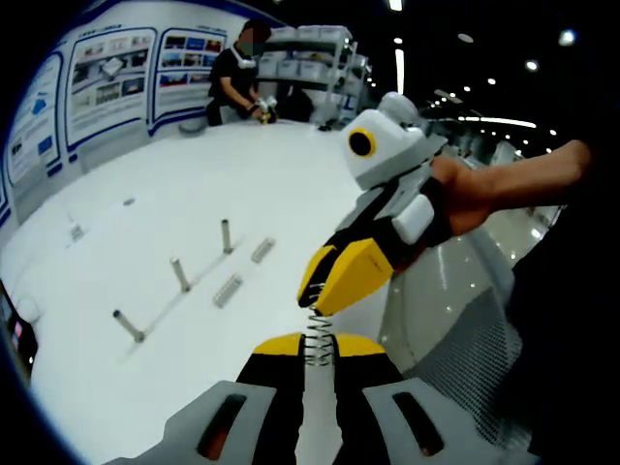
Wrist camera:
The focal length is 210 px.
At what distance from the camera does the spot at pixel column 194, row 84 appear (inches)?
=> 62 in
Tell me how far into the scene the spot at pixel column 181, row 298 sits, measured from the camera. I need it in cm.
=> 22 cm
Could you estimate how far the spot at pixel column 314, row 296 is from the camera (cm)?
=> 12 cm
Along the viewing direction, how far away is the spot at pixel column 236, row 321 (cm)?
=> 22 cm
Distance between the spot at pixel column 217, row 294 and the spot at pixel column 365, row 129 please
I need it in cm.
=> 24 cm
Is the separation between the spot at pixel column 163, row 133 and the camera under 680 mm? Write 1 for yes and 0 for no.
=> 0
